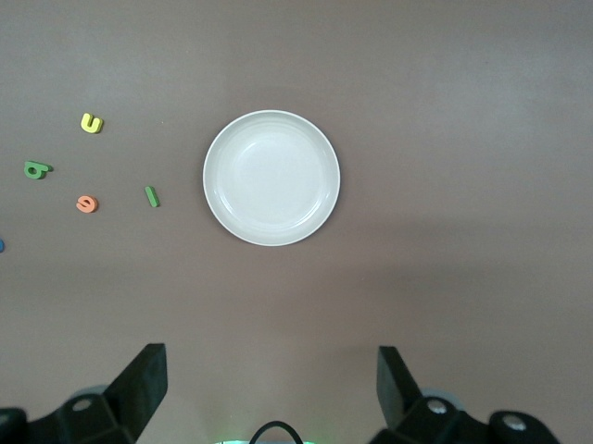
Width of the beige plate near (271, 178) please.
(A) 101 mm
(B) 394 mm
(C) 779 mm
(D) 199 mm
D
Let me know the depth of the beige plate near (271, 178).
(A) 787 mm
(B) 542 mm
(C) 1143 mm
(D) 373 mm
B
